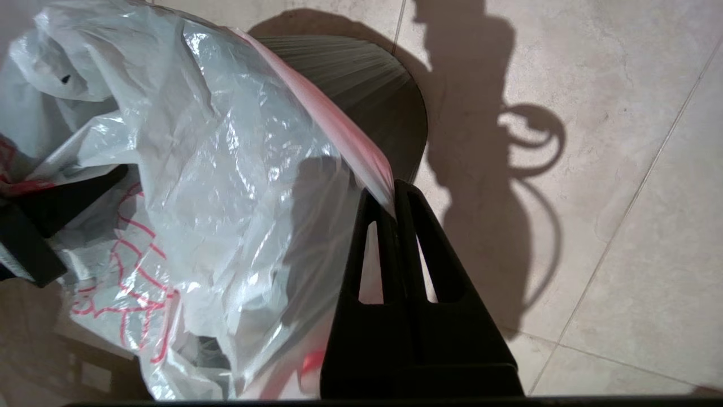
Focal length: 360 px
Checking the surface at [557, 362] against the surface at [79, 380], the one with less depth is the surface at [557, 362].
